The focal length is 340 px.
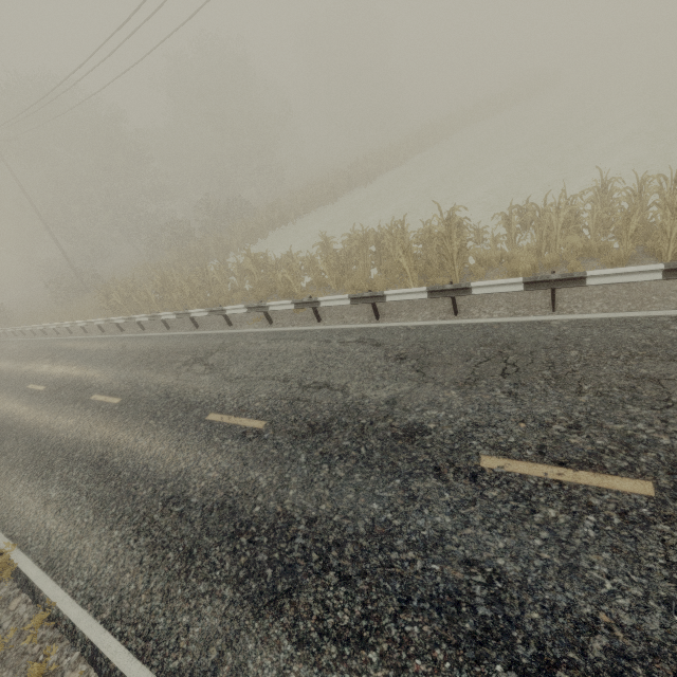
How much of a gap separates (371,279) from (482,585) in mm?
8593

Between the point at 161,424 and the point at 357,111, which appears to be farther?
the point at 357,111

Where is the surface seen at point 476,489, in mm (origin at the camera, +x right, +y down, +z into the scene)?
(1776, 1940, 4355)

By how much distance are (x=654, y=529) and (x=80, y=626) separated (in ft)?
24.0

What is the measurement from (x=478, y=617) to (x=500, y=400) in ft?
9.64

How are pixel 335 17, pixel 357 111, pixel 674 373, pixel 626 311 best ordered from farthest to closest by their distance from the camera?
pixel 357 111 > pixel 335 17 > pixel 626 311 > pixel 674 373

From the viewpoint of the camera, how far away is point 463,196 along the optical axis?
1869 centimetres

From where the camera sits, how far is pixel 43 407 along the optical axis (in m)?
11.5

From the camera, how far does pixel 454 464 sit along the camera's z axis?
15.5 feet

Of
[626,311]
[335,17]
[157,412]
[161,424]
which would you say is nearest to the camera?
[626,311]

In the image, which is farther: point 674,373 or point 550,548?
point 674,373

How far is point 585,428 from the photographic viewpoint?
452cm

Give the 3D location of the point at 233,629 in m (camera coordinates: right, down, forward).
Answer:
(-1.26, 3.49, 4.05)

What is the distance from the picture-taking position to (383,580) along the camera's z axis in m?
3.90

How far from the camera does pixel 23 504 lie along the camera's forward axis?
24.9 ft

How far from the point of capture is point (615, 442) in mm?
4242

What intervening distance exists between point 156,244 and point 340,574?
1373 inches

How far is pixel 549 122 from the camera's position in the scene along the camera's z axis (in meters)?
25.7

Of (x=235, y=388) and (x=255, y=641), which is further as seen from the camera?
(x=235, y=388)
